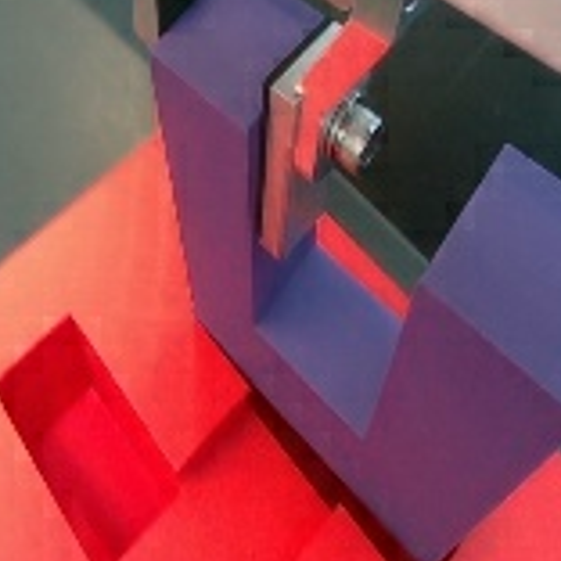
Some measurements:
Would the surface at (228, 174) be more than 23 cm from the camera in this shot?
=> no
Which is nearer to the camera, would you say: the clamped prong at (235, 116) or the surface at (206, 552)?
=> the clamped prong at (235, 116)
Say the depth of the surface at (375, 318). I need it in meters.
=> 0.177 m.
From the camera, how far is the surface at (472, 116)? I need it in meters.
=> Roughly 0.260 m.
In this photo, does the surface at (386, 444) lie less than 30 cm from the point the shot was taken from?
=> yes
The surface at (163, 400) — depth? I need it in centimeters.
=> I'd say 19.0 cm.
